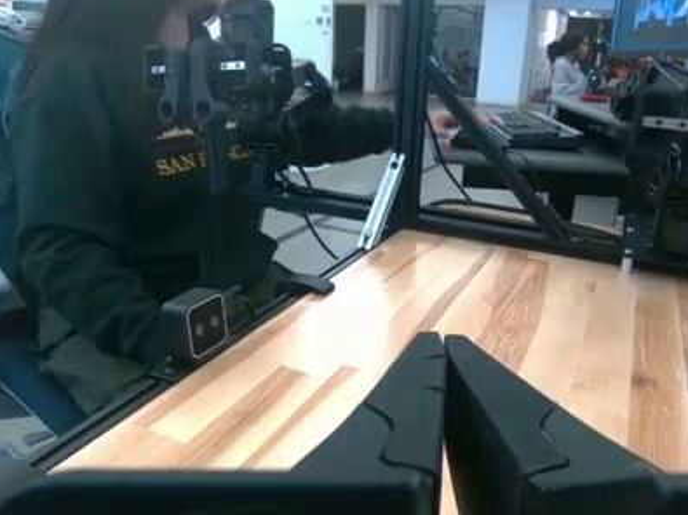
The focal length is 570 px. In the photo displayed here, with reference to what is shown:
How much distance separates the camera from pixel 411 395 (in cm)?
7.7

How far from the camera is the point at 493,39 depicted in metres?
4.070

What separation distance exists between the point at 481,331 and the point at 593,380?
0.110 m

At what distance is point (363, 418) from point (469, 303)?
1.726ft

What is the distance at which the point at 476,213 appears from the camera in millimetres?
835

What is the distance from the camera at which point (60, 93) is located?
62.2 cm

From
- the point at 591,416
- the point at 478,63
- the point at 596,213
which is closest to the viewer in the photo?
the point at 591,416

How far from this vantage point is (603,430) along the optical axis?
0.385 meters

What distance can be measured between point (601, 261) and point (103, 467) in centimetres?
60.7

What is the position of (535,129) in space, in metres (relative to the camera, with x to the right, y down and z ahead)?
(0.396, -0.263, 1.145)

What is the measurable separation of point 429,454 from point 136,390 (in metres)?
0.400

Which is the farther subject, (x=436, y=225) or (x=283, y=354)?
(x=436, y=225)

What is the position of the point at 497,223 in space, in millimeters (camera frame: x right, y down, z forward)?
(219, -48, 797)

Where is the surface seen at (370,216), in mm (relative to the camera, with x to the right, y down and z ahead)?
(36, -54, 755)

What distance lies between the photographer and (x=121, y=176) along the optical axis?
654mm

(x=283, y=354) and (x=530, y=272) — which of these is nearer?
(x=283, y=354)

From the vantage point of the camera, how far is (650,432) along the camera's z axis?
38.3cm

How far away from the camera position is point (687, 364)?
472mm

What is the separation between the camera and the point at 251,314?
0.543 meters

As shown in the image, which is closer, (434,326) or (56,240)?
(434,326)

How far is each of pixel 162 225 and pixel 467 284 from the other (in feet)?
1.176

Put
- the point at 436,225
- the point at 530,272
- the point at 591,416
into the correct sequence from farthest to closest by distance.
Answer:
the point at 436,225, the point at 530,272, the point at 591,416

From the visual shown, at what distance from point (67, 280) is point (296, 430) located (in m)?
0.330
